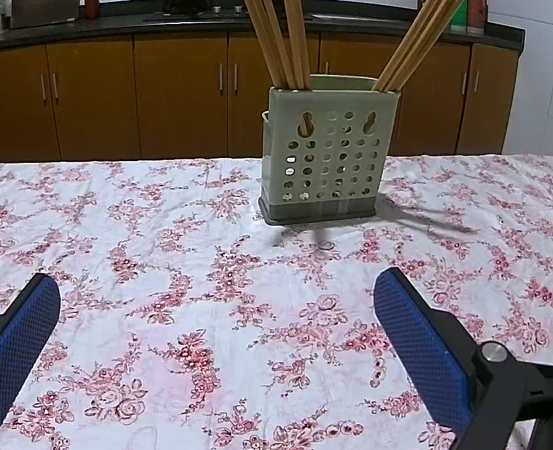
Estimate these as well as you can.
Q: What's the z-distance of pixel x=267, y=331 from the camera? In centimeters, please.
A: ~28.0 cm.
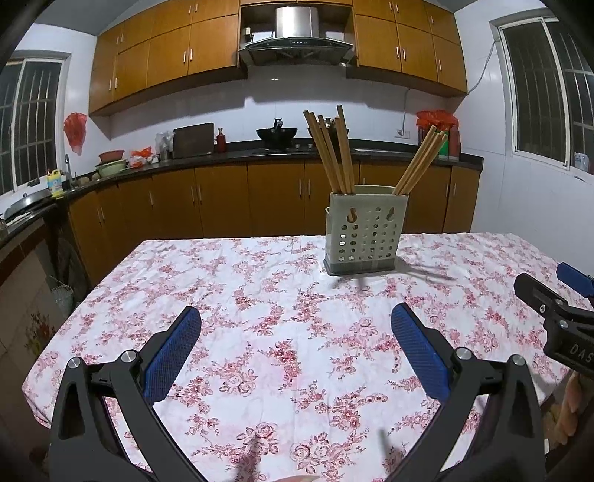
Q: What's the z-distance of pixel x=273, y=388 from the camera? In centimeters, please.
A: ~19.9 cm.
